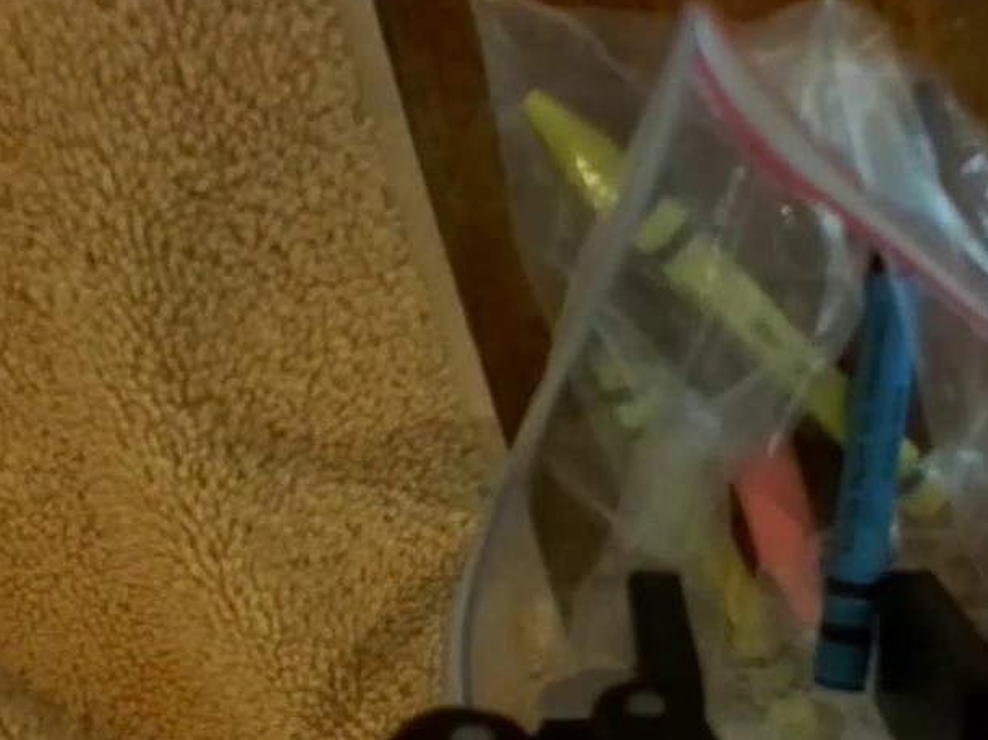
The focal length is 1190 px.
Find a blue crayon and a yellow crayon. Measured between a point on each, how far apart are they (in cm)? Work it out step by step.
Blue crayon: pixel (881, 384), depth ≈ 16.9 cm
Yellow crayon: pixel (702, 271), depth ≈ 17.0 cm
Offset across the image ≈ 3.0 cm
Depth offset = 17.0 - 16.9 = 0.1 cm
Distance = √(offset across the image² + depth offset²) = √(3.0² + 0.1²) = 3.0 cm
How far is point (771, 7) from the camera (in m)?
0.166
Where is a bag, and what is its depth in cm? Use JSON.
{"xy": [809, 174], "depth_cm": 16.1}
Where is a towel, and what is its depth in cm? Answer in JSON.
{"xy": [18, 449], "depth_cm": 18.3}
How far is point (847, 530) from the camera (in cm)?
17.1
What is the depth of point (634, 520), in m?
0.184
